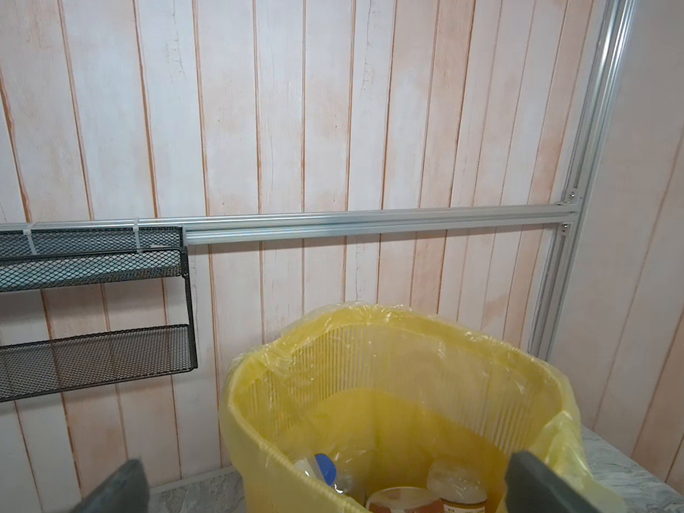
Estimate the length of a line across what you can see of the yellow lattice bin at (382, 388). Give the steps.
Actual size ≈ 23.4 cm
Edges: (225, 442), (582, 444)
Size in pixels = √((582 − 225)² + (444 − 442)²) = 357 px
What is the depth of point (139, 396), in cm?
52.6
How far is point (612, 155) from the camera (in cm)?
66.4
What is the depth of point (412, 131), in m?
0.577
